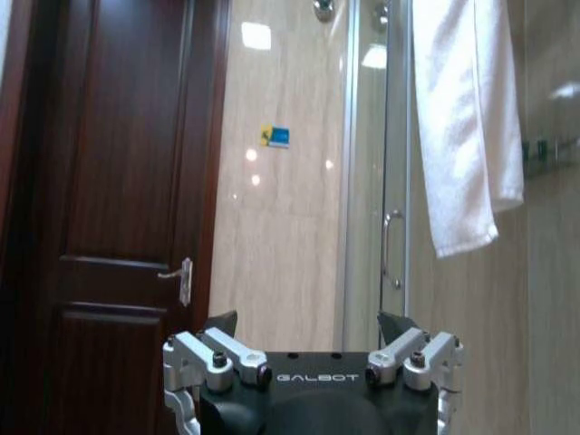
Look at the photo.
Relative to the camera, the spot at column 178, row 41 sits at a depth of 1.36 meters.
Of the spot at column 323, row 228 and the spot at column 420, row 106, the one nearer the lens is the spot at column 420, row 106.
The picture puts the spot at column 53, row 240 at a depth of 1.22 meters.
